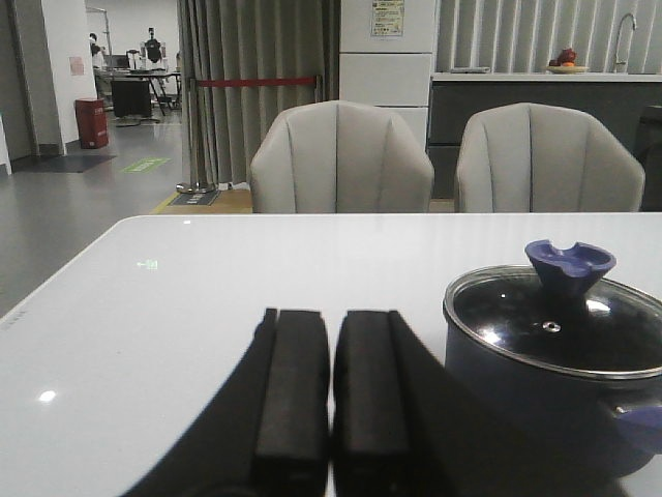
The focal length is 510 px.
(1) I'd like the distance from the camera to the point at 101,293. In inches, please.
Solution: Approx. 24.4 in.
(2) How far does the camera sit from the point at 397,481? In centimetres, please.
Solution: Approx. 7.5 cm.
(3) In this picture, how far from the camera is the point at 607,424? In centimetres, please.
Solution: Approx. 31.8 cm.
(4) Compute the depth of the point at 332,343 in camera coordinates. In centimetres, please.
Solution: Approx. 52.1 cm.
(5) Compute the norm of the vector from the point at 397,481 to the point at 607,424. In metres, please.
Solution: Approx. 0.304 m.
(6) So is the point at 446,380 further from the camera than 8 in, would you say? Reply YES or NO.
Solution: NO.
